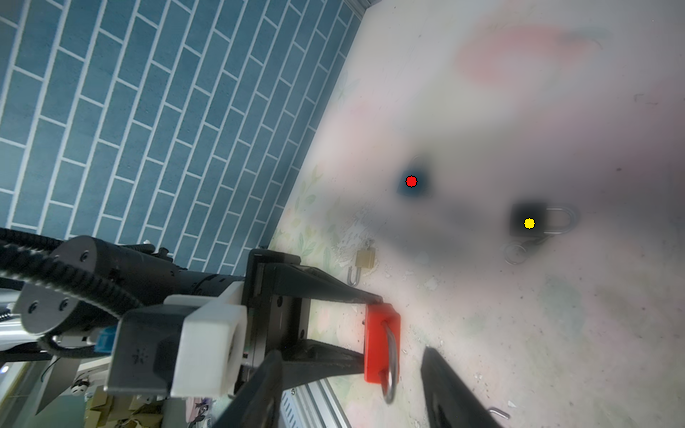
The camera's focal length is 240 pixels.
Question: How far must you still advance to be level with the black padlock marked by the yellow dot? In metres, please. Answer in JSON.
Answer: {"value_m": 0.149}

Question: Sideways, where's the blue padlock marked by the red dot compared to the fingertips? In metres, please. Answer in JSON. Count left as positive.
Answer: {"left_m": -0.098}

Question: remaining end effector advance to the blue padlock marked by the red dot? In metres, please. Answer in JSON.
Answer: {"value_m": 0.286}

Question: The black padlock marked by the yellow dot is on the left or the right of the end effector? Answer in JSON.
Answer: {"value": "right"}

